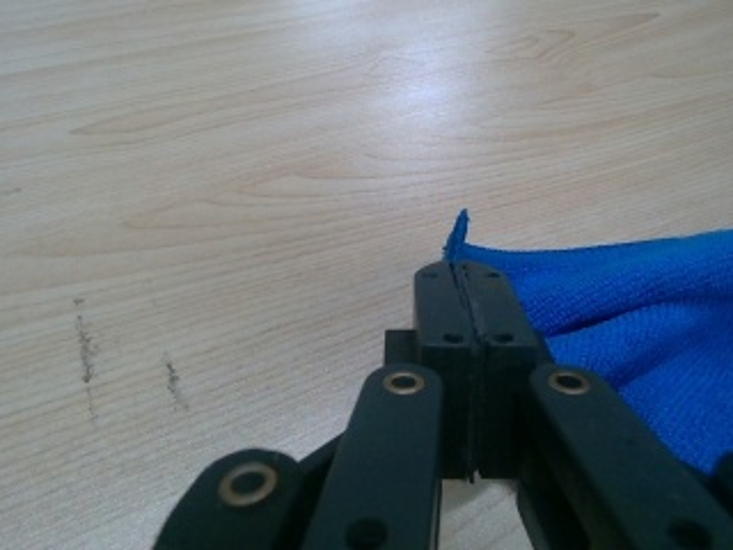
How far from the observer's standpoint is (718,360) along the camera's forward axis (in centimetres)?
14.7

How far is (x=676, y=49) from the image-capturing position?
10.68 inches

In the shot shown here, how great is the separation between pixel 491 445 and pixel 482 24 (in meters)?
0.258

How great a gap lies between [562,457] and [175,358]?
4.74 inches

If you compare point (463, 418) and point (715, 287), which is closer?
point (463, 418)

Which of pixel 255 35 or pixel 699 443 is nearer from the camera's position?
pixel 699 443

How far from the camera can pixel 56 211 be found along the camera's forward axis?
179mm

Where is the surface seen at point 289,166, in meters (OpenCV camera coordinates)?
(-0.030, -0.043, 0.198)

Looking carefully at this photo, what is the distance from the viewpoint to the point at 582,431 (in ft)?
0.195

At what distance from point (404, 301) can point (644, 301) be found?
73 millimetres

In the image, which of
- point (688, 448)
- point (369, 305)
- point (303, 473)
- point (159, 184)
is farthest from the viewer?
point (159, 184)

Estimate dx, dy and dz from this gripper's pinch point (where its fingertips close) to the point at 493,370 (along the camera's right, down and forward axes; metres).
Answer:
(0.002, 0.008, -0.034)

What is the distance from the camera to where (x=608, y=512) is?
4.8cm

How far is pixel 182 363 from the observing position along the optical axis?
0.149 meters

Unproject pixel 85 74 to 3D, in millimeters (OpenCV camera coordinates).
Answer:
(-121, -87, 224)

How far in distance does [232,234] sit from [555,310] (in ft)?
0.362

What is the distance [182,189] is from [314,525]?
6.41 inches

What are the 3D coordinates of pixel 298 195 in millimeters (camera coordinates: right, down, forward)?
(-25, -30, 190)

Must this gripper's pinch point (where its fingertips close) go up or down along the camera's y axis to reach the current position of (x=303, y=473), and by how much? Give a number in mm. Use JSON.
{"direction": "down", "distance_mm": 17}

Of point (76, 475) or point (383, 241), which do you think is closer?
point (76, 475)

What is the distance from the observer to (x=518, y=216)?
189 mm

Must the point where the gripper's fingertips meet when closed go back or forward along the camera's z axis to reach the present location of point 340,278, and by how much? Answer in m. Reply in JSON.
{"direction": "forward", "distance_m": 0.057}

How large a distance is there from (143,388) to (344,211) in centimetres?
8.8

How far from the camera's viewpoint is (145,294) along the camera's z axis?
0.162 metres

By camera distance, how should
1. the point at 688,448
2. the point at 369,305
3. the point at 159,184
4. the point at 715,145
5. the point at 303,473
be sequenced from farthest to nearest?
1. the point at 715,145
2. the point at 159,184
3. the point at 369,305
4. the point at 688,448
5. the point at 303,473

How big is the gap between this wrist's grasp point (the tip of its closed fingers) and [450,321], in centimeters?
2.6

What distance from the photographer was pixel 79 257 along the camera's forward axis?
16.9cm
